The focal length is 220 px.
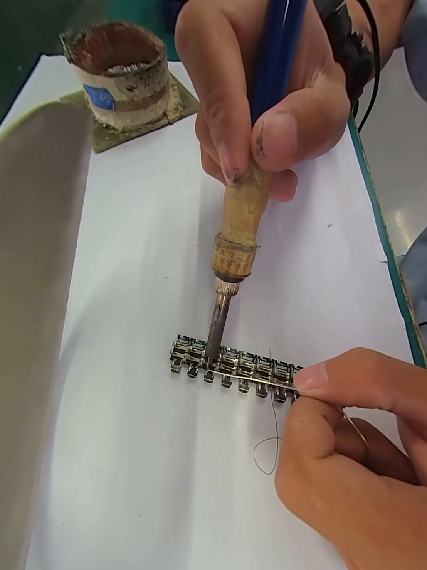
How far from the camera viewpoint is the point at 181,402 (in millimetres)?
139

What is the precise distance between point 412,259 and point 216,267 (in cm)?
27.2

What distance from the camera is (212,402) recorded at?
13.9cm

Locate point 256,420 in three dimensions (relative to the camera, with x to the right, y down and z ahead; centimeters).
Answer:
(2.6, 8.1, 13.3)

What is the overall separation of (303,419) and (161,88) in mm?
277

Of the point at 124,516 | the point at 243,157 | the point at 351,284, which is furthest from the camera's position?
the point at 351,284

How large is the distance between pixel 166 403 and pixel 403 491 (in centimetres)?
11.3

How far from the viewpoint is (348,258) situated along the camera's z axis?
177 mm

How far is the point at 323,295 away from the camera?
165 mm

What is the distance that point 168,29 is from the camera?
0.962ft

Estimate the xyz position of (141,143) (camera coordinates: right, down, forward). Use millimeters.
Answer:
(-72, -141, 221)

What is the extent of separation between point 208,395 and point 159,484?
2.08 inches

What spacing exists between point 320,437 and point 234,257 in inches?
3.03

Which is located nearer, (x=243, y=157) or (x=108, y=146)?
(x=243, y=157)

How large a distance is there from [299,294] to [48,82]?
40.3 centimetres

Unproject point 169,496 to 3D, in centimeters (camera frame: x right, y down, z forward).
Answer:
(-2.4, 11.7, 12.3)

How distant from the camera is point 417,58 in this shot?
0.774 ft

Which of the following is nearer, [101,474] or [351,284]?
[101,474]

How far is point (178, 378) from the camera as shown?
144 mm

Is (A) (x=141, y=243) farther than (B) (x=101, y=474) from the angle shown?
Yes

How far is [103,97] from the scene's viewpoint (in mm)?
196

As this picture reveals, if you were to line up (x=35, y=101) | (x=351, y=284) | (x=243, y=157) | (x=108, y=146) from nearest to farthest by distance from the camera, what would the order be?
(x=243, y=157), (x=351, y=284), (x=108, y=146), (x=35, y=101)

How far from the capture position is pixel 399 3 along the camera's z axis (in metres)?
0.202
